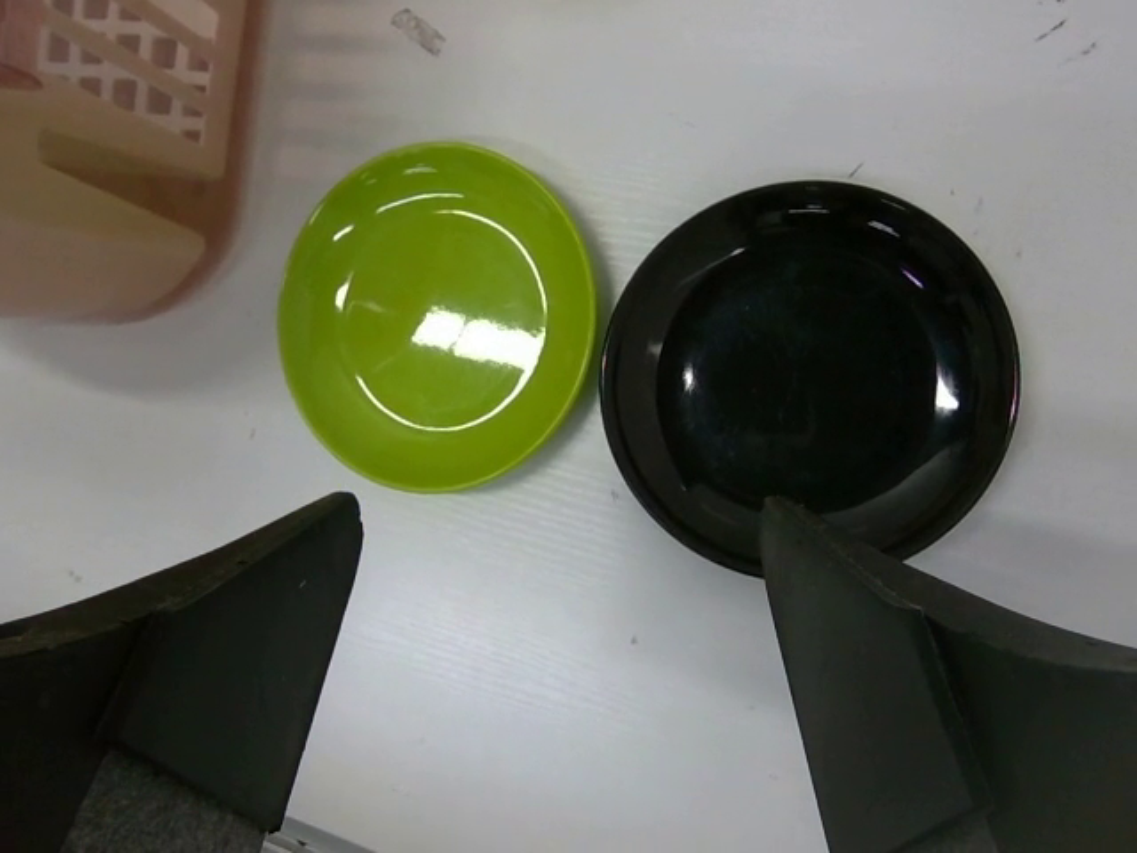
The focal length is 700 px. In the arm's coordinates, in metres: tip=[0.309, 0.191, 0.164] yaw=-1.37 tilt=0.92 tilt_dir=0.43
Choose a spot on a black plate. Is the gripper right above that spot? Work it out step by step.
Black plate: at (811, 347)
Going straight down, the gripper lands at: (669, 474)
Error right in the picture ~ 0.054 m
Error up in the picture ~ 0.049 m
Picture right, in the arm's axes = (cos(yaw), sin(yaw)) = (cos(-1.37), sin(-1.37)) = (0.199, -0.980)
Picture up, in the arm's axes = (-sin(yaw), cos(yaw)) = (0.980, 0.199)
Move = error right * picture right + error up * picture up = 0.054 * (0.199, -0.980) + 0.049 * (0.980, 0.199) = (0.059, -0.043) m
New position = tip + move = (0.309, 0.191) + (0.059, -0.043) = (0.368, 0.148) m
Distance to move = sqrt(0.059**2 + (-0.043)**2) = 0.073 m
Lined up (within 0.02 m)? 0.073 >= 0.02, so no
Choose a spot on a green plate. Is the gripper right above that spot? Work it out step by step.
Green plate: at (436, 320)
Going straight down, the gripper lands at: (669, 474)
Error right in the picture ~ -0.104 m
Error up in the picture ~ 0.065 m
Picture right, in the arm's axes = (cos(yaw), sin(yaw)) = (cos(-1.37), sin(-1.37)) = (0.199, -0.980)
Picture up, in the arm's axes = (-sin(yaw), cos(yaw)) = (0.980, 0.199)
Move = error right * picture right + error up * picture up = -0.104 * (0.199, -0.980) + 0.065 * (0.980, 0.199) = (0.043, 0.115) m
New position = tip + move = (0.309, 0.191) + (0.043, 0.115) = (0.352, 0.306) m
Distance to move = sqrt(0.043**2 + 0.115**2) = 0.123 m
Lined up (within 0.02 m)? 0.123 >= 0.02, so no
